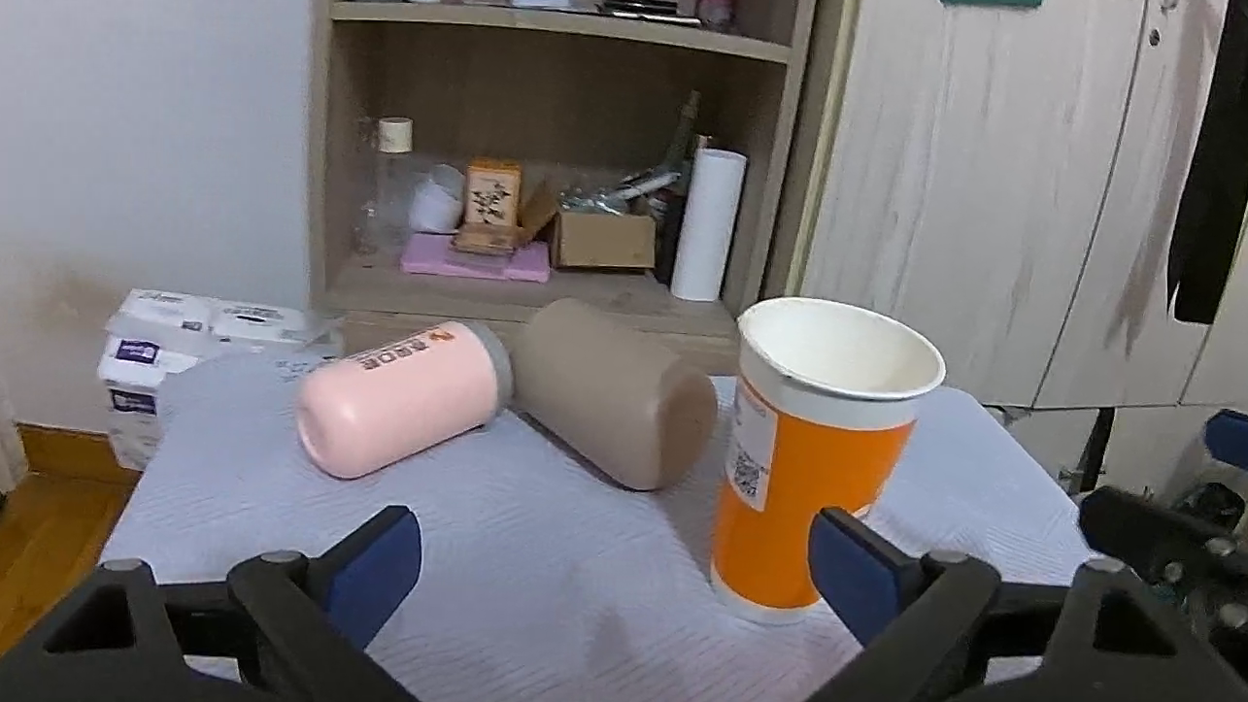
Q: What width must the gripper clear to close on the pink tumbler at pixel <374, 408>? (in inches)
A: 2 inches
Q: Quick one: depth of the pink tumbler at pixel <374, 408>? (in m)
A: 0.34 metres
